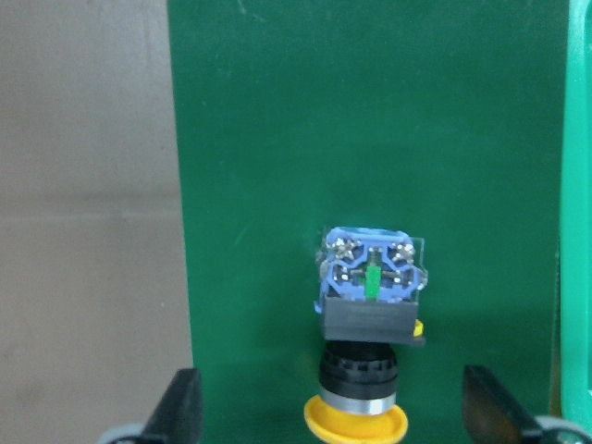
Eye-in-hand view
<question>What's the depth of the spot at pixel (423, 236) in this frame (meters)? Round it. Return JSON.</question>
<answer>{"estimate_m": 0.17}</answer>
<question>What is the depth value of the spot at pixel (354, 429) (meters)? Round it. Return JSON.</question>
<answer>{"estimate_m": 0.16}</answer>
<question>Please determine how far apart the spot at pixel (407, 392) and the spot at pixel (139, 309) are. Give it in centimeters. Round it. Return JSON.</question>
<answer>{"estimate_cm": 15}</answer>
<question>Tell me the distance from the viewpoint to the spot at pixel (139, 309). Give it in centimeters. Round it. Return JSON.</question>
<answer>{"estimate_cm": 24}</answer>
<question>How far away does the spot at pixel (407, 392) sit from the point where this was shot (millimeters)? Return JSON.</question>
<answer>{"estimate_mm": 174}</answer>
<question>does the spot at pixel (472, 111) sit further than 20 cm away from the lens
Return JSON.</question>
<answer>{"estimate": false}</answer>
